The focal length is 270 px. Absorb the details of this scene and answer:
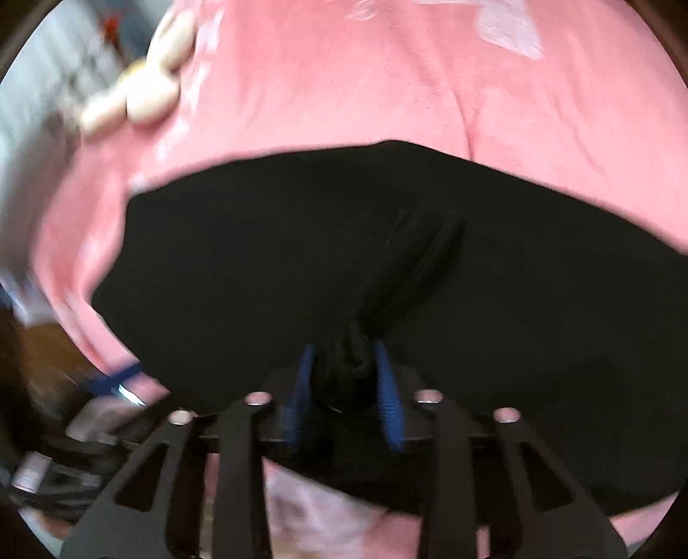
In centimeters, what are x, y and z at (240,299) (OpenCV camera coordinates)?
(-5.4, 1.0, 13.3)

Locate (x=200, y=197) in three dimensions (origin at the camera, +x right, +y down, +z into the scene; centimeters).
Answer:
(-11.2, -6.6, 18.1)

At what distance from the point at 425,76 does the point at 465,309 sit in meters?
0.308

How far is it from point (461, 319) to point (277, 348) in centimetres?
8.3

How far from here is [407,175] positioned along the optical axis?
0.475 ft

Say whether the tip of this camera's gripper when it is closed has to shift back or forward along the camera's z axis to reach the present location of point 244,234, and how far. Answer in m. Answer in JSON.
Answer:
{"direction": "forward", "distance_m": 0.023}

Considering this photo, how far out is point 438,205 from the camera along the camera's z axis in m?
0.132

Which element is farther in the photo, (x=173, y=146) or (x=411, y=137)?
(x=173, y=146)

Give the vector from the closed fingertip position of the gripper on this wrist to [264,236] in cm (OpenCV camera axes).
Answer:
(-4.6, -6.2, 1.8)

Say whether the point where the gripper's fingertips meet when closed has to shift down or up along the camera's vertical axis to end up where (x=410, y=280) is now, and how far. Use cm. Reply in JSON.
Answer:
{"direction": "up", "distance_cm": 3.7}

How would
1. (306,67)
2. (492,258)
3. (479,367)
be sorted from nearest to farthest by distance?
(479,367)
(492,258)
(306,67)

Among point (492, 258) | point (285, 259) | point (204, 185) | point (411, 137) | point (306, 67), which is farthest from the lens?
point (306, 67)

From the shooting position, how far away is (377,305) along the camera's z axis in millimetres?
113

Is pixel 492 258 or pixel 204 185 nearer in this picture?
pixel 492 258

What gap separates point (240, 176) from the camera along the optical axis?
0.588 feet

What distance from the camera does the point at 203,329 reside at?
129 mm

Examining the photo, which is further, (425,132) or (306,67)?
(306,67)

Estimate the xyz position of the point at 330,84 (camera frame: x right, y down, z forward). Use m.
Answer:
(-0.016, -0.270, 0.290)

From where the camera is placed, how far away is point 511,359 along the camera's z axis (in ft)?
0.293

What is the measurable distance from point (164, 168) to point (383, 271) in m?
0.415

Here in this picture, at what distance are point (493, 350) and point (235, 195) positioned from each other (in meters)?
0.182

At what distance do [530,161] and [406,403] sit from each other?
197 mm

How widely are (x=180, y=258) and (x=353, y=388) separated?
0.147 metres

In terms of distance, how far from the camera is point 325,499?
0.292ft

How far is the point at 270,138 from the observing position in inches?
10.40

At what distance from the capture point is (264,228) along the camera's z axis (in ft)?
0.491

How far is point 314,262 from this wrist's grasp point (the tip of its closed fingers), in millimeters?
48
